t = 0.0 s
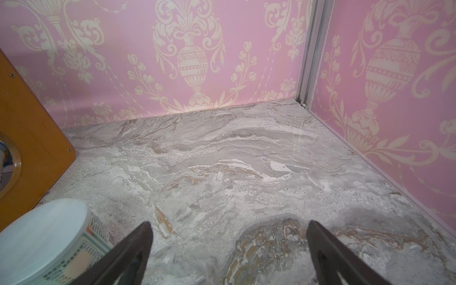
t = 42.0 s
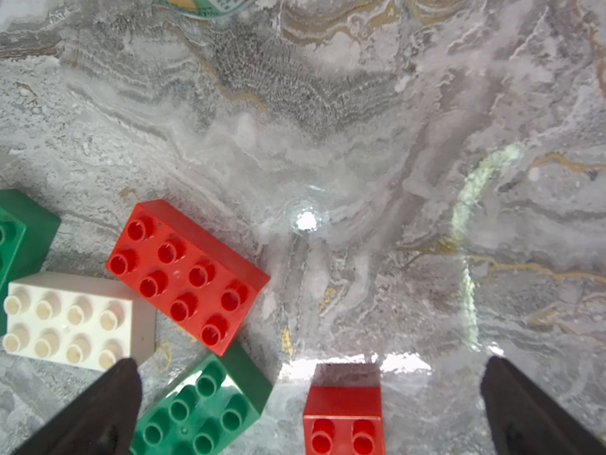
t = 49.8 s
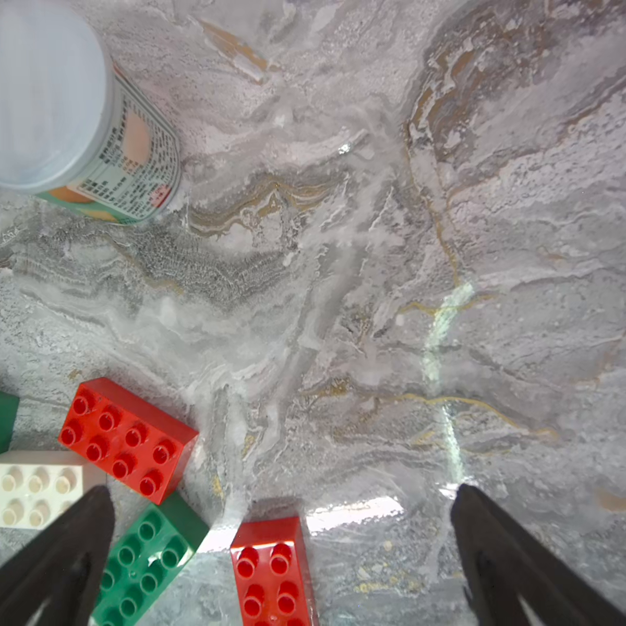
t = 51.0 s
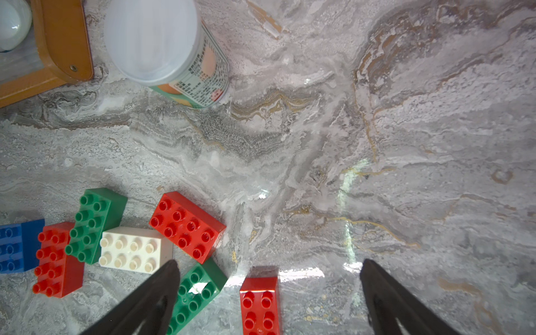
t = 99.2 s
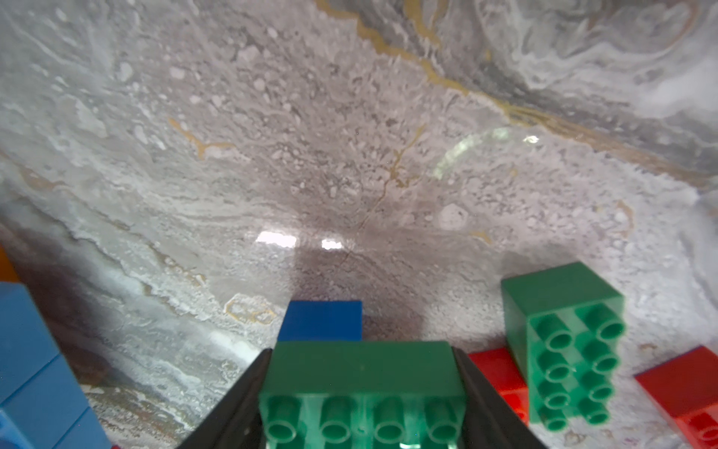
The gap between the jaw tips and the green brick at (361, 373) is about 0.6 inches.
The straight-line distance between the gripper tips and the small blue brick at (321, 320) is 0.9 inches.
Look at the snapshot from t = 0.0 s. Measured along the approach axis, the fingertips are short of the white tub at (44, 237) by 0.8 inches.
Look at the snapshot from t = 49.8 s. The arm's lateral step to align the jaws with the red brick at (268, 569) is 0.2 inches to the left.
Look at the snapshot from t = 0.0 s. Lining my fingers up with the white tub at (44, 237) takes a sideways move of 5.9 inches to the left.
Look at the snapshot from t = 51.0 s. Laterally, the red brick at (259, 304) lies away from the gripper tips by 0.3 inches to the left.
